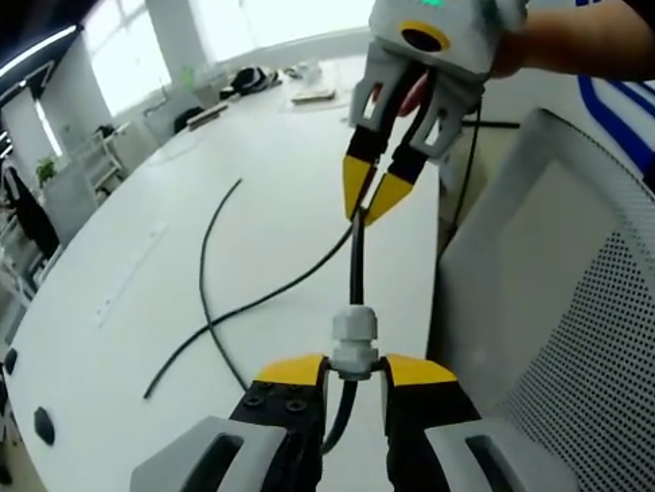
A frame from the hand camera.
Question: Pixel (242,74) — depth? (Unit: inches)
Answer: Approximately 48.3 in.

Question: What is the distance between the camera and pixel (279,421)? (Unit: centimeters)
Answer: I'd say 6.6 cm.

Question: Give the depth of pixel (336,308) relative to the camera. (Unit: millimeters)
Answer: 350 mm or so.

